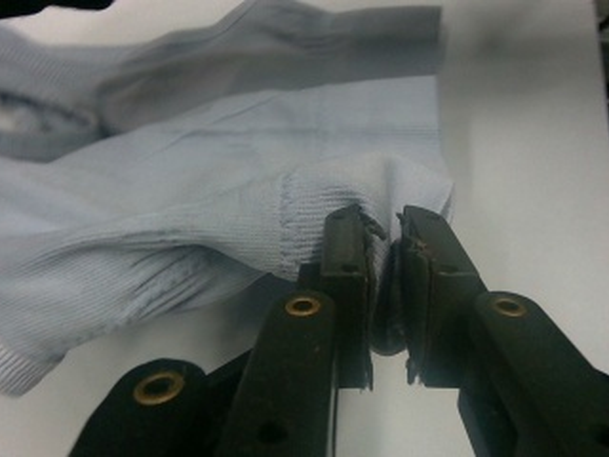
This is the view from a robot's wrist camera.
[request] Tell me: the spot at pixel (x=432, y=349) or the spot at pixel (x=415, y=59), which is nearer the camera?
[reply] the spot at pixel (x=432, y=349)
[request] How do the spot at pixel (x=44, y=132) and the spot at pixel (x=545, y=324) compare, which is closer to the camera?
[reply] the spot at pixel (x=545, y=324)
[request] Need depth of the spot at pixel (x=413, y=189) from the camera.
[reply] about 5.6 in
[request] Farther one, the spot at pixel (x=535, y=223) or the spot at pixel (x=111, y=75)?
[reply] the spot at pixel (x=111, y=75)
[request] Compute the norm of the vector from the spot at pixel (x=44, y=132) to the spot at pixel (x=545, y=324).
[reply] about 12.7 in
